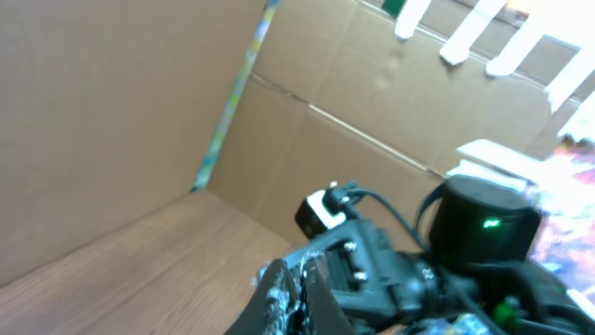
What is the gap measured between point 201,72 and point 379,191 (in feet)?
1.92

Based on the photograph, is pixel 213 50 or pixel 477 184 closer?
pixel 477 184

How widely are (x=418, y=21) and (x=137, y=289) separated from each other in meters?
0.90

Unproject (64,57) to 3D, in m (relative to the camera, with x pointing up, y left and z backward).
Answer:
(0.158, 0.334, -0.425)

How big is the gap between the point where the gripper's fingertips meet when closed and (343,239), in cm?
12.5

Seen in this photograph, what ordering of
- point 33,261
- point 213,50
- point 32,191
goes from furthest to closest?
1. point 213,50
2. point 33,261
3. point 32,191

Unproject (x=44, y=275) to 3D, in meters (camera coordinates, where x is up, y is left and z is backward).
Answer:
(-0.211, 0.501, -0.587)

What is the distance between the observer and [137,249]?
73.2cm

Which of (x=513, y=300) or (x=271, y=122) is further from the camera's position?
(x=271, y=122)

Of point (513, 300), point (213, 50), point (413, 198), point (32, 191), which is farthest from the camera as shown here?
point (413, 198)

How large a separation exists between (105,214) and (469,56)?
945 millimetres

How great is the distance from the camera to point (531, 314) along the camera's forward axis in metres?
0.22

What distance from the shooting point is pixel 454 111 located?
30.59 inches

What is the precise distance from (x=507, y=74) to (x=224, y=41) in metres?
0.69

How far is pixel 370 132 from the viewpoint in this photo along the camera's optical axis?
85.3cm

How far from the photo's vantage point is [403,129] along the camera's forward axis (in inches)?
32.54

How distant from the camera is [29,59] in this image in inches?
15.32

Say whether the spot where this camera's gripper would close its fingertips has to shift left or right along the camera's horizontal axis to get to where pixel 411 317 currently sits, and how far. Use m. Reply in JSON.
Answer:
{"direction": "right", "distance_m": 0.077}

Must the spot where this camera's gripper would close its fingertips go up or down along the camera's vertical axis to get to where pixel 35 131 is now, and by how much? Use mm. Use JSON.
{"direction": "up", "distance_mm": 89}

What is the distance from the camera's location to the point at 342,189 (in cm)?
28.9

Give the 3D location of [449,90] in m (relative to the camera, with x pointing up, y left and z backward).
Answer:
(0.198, -0.384, -0.766)

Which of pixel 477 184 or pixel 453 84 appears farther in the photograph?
pixel 453 84

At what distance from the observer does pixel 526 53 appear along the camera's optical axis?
0.70 meters

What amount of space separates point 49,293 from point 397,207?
83.8cm

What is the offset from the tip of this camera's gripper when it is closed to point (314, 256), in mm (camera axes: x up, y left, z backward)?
(-26, -12, -111)

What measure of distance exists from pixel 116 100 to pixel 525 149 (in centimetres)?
93.5

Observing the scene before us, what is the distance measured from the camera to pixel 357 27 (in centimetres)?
78.3
